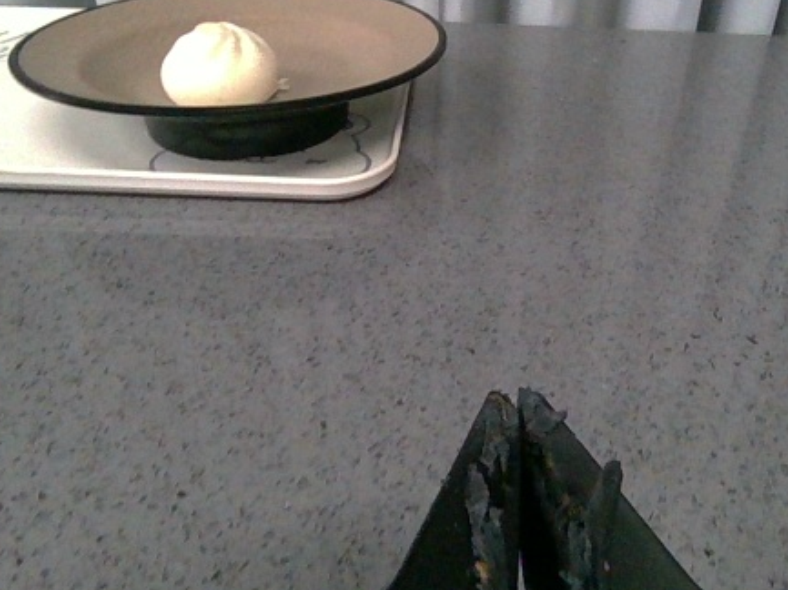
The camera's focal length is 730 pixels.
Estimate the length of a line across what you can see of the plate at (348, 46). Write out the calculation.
Actual size ≈ 20.1 cm
Edge pixels: (11, 71), (423, 71)
Apparent size = 423 - 11 = 412 px
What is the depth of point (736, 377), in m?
0.251
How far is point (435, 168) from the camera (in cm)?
38.8
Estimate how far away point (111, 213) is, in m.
0.340
